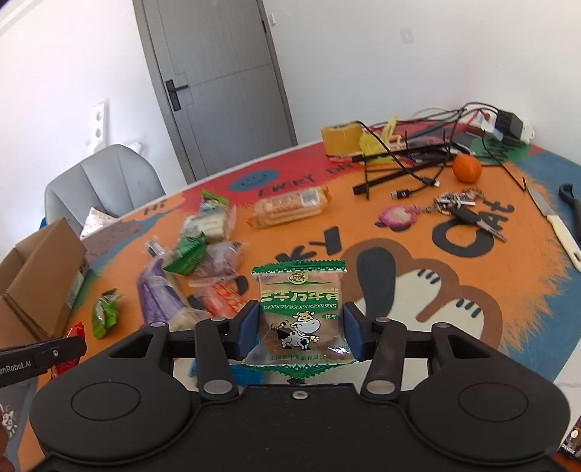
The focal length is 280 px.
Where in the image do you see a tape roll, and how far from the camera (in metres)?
(340, 139), 0.483 metres

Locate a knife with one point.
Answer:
[558,230]

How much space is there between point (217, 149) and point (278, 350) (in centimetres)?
196.6

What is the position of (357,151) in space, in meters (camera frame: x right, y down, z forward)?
(0.124, -0.157, 0.489)

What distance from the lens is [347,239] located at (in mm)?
282

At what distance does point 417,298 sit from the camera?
19.6cm

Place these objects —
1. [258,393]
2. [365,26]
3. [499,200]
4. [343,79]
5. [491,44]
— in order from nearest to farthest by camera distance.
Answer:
[258,393] → [499,200] → [491,44] → [365,26] → [343,79]

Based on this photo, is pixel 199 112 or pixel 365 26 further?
pixel 199 112

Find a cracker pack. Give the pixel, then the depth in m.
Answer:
[290, 207], 0.326 m

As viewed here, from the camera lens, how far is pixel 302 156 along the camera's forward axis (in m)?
0.555

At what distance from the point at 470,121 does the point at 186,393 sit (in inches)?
28.30

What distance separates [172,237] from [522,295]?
429 mm

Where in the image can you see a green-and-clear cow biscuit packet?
(301, 315)

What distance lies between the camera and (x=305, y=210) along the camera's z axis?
1.075 feet

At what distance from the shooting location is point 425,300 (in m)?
0.192

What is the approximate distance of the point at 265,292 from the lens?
127mm

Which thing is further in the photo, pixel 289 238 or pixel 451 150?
pixel 451 150

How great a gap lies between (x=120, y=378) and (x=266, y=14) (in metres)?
2.162

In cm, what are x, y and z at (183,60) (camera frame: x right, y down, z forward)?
(-73.6, -119.0, 150.5)

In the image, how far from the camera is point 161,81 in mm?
1520

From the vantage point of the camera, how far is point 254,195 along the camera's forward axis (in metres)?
0.437

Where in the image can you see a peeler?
(576, 213)
